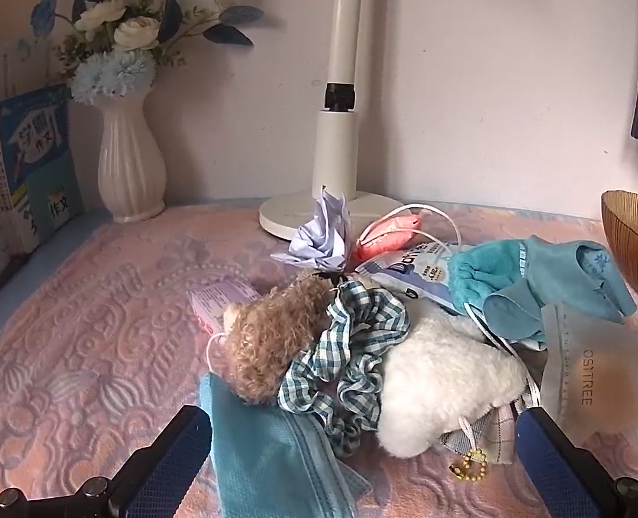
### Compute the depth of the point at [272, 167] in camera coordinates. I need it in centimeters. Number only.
46.2

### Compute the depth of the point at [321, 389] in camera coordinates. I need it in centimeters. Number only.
15.4

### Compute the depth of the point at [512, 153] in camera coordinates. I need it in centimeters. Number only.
42.9

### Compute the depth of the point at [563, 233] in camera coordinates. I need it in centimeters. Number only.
36.7

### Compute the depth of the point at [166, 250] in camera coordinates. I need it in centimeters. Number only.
31.3

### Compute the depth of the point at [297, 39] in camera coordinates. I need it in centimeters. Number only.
38.1

